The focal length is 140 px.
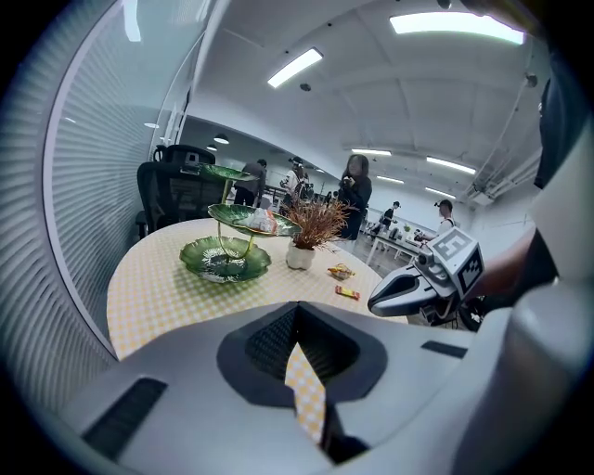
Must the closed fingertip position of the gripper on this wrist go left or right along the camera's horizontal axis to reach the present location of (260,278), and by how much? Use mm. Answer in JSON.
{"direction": "left", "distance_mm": 113}

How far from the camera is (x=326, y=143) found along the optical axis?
4310 mm

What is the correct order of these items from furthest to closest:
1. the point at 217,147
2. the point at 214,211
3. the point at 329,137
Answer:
the point at 329,137, the point at 217,147, the point at 214,211

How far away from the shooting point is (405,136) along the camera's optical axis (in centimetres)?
281.6

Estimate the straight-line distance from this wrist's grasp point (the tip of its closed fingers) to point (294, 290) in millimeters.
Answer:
290

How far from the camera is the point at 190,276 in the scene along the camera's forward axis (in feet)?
0.994

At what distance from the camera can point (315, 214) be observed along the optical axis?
15.90 inches

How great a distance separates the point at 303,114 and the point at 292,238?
4315 mm

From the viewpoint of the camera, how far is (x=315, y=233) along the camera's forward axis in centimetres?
41.9

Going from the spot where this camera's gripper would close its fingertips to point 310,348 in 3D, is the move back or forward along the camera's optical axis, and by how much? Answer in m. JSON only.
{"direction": "back", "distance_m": 0.022}

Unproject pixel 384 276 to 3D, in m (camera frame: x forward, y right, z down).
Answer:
(2.450, 1.739, 0.809)

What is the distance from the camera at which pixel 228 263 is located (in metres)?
0.385

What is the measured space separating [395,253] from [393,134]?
363.8cm

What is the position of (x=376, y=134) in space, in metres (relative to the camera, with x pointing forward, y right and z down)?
(3.264, 2.335, -2.944)

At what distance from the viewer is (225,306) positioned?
0.262 metres

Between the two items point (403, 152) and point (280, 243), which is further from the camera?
point (403, 152)

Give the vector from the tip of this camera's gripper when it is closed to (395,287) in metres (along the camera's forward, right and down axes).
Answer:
(0.099, 0.167, 0.039)

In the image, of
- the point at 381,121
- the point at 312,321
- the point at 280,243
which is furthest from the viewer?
the point at 381,121

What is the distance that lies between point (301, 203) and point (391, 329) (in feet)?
1.300

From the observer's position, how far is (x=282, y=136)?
348.9 cm

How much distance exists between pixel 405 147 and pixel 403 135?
55.6 cm

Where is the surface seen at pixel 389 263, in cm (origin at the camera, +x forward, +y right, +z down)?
(331.5, 247.5, 74.5)

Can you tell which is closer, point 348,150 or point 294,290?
point 294,290

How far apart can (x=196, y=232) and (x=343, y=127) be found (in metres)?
4.636

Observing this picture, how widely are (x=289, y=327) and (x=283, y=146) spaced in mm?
4454

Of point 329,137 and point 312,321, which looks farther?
point 329,137

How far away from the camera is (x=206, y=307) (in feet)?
0.795
